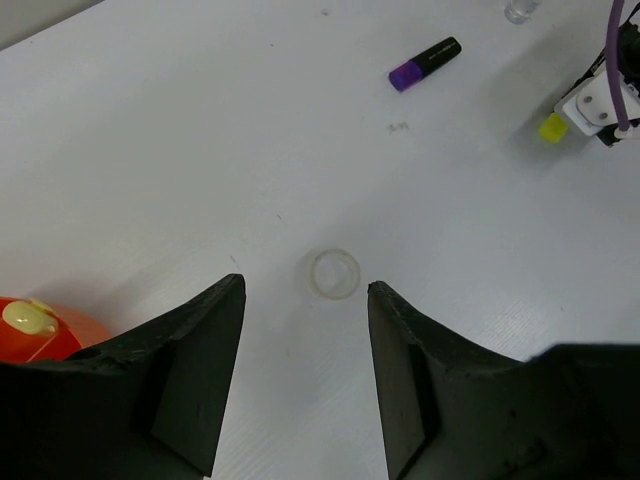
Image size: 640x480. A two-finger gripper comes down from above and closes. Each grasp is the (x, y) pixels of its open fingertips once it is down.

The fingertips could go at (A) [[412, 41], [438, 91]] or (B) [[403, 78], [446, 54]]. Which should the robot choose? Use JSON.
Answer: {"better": "A", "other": "too_narrow"}

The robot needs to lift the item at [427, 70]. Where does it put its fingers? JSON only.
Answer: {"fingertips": [[413, 50], [438, 79]]}

